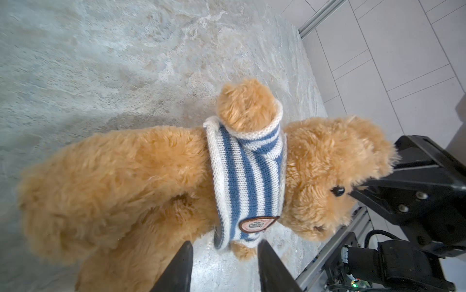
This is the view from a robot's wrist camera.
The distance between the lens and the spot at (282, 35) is 568 millimetres.
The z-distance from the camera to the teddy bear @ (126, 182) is 97 millimetres.
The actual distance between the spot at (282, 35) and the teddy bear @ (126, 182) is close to 675 millimetres.
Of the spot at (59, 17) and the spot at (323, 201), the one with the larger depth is the spot at (59, 17).
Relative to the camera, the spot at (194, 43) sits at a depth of 291 millimetres.
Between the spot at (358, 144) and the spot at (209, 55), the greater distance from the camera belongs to the spot at (209, 55).
